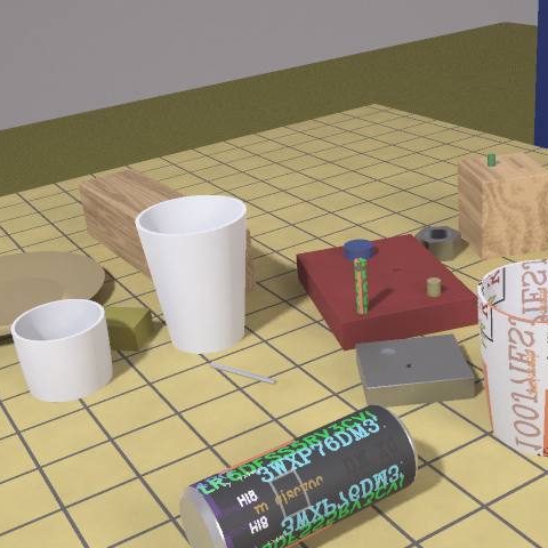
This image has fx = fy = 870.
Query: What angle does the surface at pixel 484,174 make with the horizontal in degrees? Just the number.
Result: 1
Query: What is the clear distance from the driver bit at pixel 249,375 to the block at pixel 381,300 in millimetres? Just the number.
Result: 67
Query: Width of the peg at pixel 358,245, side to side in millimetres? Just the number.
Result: 27
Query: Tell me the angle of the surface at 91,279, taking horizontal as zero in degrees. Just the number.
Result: 11
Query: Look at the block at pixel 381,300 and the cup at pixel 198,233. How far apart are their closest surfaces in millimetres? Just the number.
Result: 64
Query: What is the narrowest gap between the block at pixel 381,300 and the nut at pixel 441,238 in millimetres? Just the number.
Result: 6
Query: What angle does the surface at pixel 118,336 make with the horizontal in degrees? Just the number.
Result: 90
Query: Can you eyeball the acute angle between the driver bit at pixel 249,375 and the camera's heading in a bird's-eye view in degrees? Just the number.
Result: 54
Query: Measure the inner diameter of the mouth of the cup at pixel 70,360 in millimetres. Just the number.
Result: 65
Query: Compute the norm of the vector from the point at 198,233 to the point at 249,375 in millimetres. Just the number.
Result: 114
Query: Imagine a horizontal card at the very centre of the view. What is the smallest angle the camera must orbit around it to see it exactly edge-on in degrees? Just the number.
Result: 24
